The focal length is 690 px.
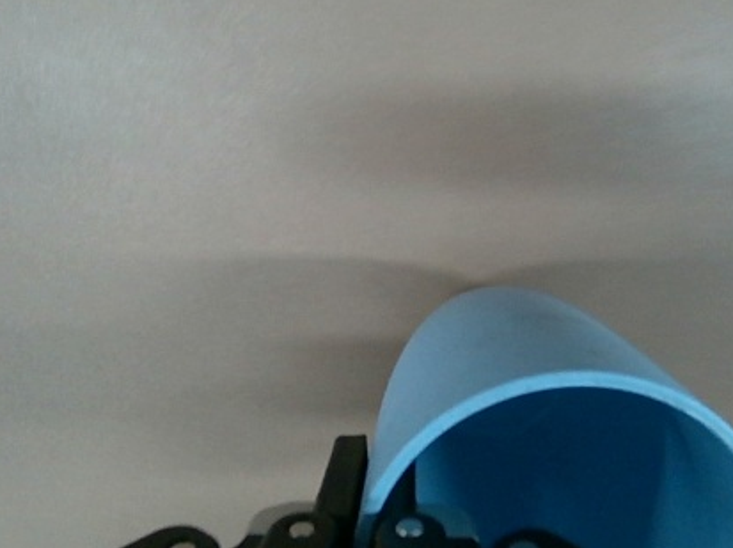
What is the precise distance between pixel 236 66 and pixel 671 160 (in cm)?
14.0

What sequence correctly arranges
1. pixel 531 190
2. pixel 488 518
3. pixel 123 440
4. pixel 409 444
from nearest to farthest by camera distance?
pixel 409 444 → pixel 488 518 → pixel 531 190 → pixel 123 440

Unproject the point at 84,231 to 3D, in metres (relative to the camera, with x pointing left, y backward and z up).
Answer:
(0.088, -0.222, 0.014)

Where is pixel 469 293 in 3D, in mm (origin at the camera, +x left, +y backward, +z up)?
(-33, -220, -6)

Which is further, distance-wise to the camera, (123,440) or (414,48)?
(123,440)

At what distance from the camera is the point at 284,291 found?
0.740 feet

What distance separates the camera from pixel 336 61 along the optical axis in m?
0.208

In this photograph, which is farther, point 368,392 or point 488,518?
point 368,392

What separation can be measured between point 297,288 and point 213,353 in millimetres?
35

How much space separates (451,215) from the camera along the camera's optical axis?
21.9cm

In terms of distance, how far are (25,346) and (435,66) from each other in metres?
0.159

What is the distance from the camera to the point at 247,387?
0.233m

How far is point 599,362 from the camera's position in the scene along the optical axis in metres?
0.128

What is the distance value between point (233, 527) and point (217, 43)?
0.162 m

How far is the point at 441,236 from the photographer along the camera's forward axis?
0.221 meters

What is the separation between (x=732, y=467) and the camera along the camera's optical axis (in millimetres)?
133

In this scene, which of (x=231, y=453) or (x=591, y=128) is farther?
(x=231, y=453)

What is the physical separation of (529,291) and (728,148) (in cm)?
8.0

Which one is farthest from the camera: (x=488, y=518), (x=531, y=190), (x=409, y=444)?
(x=531, y=190)

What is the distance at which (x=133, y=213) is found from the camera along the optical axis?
22.0 cm

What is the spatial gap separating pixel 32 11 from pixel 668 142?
0.652ft

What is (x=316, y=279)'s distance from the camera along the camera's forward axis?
0.736 ft

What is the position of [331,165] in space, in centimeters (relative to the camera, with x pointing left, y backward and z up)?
(1.1, -21.6, 3.4)
